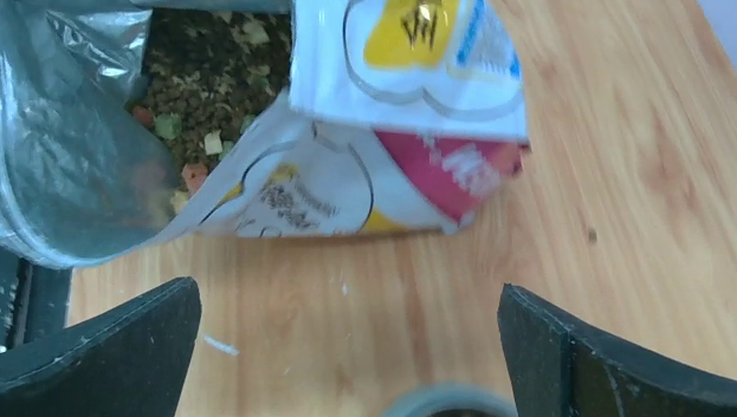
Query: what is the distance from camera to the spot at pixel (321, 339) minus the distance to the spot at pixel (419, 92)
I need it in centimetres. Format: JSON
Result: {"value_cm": 15.6}
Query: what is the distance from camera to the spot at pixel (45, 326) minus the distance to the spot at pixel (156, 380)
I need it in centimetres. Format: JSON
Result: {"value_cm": 25.1}
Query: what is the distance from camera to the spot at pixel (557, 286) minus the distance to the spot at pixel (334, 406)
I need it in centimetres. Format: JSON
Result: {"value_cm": 7.3}
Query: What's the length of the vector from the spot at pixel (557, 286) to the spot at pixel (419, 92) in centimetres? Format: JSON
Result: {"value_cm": 27.9}
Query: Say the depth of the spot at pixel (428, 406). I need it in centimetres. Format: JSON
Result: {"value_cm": 32.6}
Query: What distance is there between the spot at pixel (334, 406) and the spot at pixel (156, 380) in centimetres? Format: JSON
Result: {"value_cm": 27.2}
